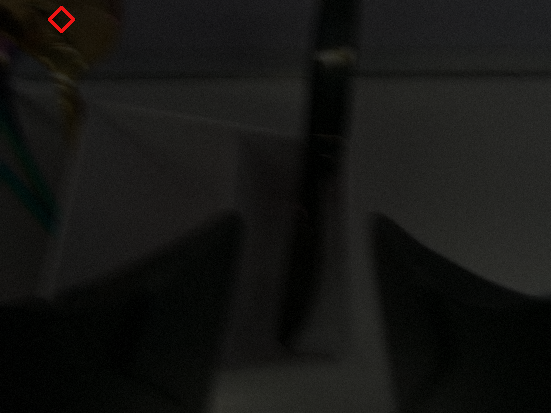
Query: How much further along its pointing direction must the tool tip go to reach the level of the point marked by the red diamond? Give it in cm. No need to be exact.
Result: 2
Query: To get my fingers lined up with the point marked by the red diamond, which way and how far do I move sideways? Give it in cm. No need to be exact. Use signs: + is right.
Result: -7
